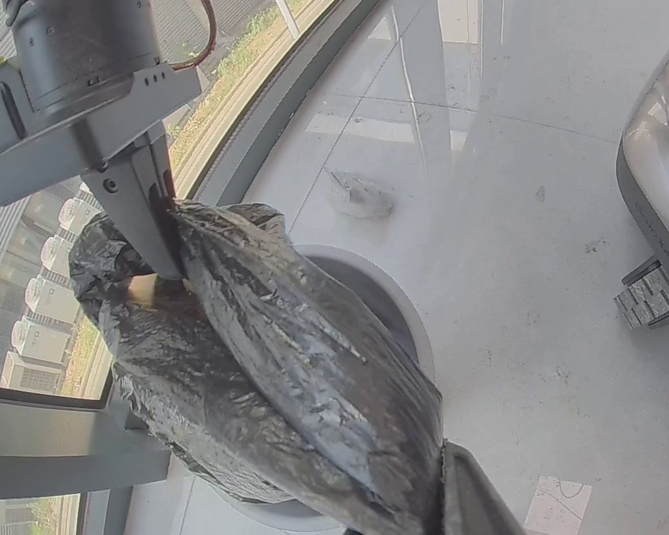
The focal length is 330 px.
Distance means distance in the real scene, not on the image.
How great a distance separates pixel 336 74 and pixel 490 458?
831mm

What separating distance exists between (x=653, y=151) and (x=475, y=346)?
1.082 feet

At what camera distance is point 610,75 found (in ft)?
1.609

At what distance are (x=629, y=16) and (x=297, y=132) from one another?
920 mm

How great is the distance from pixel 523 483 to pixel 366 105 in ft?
2.394

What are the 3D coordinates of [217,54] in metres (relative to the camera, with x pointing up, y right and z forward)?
(0.428, -0.258, 0.625)

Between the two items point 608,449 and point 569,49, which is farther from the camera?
point 569,49

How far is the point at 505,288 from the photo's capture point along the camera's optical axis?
0.438 meters

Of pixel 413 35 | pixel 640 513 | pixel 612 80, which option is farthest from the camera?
pixel 413 35

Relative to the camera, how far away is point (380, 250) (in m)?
0.534

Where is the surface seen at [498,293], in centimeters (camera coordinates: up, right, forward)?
(-3.8, 23.3, 43.9)

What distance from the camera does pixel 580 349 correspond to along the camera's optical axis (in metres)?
0.367

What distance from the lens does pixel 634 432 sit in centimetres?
29.7

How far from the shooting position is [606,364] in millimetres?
345

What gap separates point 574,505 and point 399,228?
48.7 centimetres

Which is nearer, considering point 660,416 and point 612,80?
point 660,416

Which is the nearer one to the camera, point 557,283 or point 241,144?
point 557,283

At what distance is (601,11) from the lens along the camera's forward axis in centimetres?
56.1

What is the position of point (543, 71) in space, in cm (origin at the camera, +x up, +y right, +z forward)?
(42.6, 41.4, 55.0)

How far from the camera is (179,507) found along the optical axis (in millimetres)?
506

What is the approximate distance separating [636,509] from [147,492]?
80.6 cm

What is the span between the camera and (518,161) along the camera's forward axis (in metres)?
0.500

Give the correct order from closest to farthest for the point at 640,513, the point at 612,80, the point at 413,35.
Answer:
the point at 640,513
the point at 612,80
the point at 413,35
